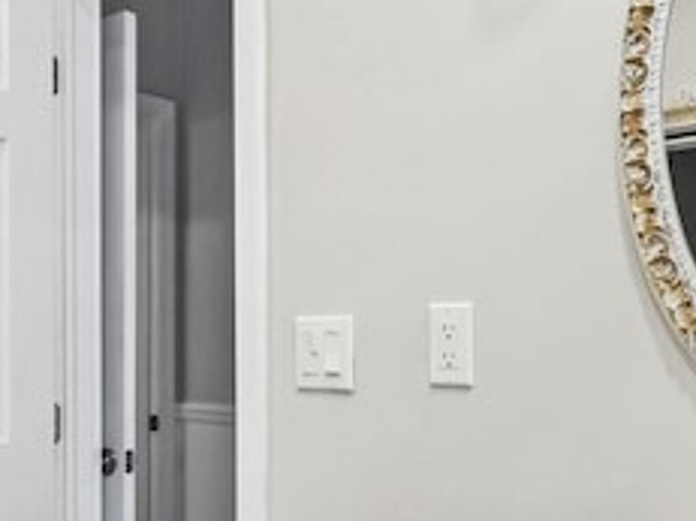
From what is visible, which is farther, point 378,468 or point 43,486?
point 43,486

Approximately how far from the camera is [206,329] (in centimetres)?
337

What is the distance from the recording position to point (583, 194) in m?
1.24

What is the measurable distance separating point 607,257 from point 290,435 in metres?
0.61

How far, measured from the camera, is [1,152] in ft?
6.39

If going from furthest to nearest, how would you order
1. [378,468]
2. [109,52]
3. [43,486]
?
[109,52]
[43,486]
[378,468]

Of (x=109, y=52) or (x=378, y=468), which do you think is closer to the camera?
(x=378, y=468)

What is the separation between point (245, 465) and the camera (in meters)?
1.60

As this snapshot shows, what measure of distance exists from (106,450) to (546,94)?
4.63ft

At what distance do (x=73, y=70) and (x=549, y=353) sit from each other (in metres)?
1.36

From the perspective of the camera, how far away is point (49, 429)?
195cm

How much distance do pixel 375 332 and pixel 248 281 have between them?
28 centimetres

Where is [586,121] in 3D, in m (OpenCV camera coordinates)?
(0.30, -0.17, 1.25)

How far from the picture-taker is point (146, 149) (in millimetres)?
3404

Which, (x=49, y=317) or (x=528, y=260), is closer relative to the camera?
(x=528, y=260)

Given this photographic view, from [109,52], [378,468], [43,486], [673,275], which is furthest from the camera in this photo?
[109,52]

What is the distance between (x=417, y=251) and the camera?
1.40 m

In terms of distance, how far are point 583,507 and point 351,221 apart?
1.85ft

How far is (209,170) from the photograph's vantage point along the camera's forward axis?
345 cm

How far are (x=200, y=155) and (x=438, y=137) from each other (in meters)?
2.19

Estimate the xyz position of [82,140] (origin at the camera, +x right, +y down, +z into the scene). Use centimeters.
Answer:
(-59, -26, 214)

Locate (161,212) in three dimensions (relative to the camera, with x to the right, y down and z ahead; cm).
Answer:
(-67, -16, 341)

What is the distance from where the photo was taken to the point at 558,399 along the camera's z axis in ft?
4.04
